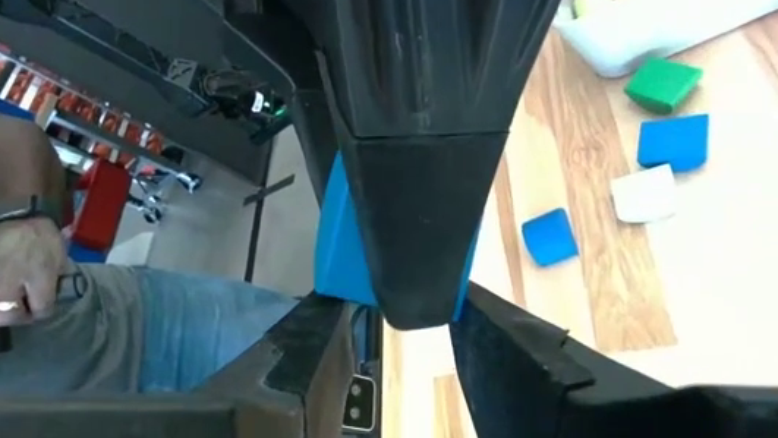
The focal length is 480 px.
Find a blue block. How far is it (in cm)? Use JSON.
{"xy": [673, 138], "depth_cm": 30.6}
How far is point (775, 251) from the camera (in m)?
0.263
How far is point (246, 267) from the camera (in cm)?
229.0
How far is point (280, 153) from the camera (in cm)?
253.7
